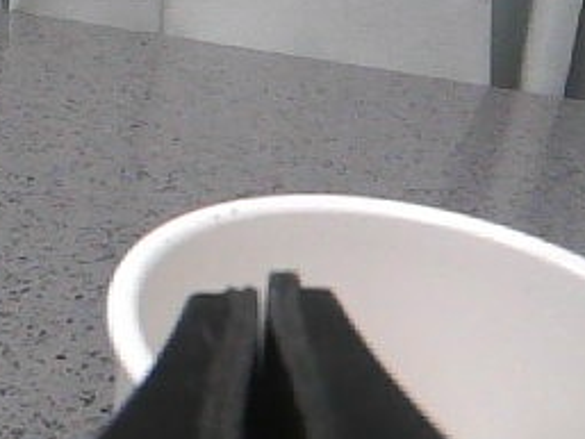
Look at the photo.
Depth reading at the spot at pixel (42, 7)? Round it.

62 cm from the camera.

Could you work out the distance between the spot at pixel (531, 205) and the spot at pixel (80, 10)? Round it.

About 29 cm, straight-line.

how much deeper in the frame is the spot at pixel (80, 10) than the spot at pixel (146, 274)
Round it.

I'd say 45 cm.

